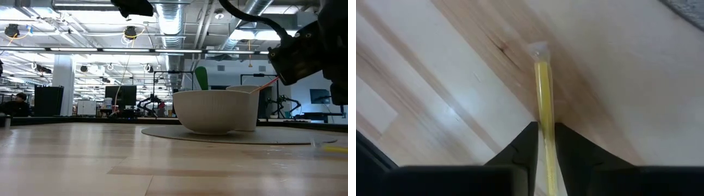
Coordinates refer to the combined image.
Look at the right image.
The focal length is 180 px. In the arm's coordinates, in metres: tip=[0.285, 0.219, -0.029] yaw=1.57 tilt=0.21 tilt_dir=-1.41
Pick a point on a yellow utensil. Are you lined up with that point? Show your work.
Yellow utensil: pixel (543, 93)
Going straight down, the gripper lands at: (547, 129)
Offset right in the image ≈ -0.002 m
Offset up in the image ≈ 0.029 m
Image right, in the arm's axes = (cos(yaw), sin(yaw)) = (cos(1.57), sin(1.57)) = (0.001, 1.000)
Image up, in the arm's axes = (-sin(yaw), cos(yaw)) = (-1.000, 0.001)
Move = offset right × image right + offset up × image up = -0.002 × (0.001, 1.000) + 0.029 × (-1.000, 0.001) = (-0.029, -0.002) m
New position = tip + move = (0.285, 0.219) + (-0.029, -0.002) = (0.256, 0.217) m
Length of the move = √((-0.029)² + (-0.002)²) = 0.029 m
Lined up (within 0.02 m)? 0.029 ≥ 0.02, so no
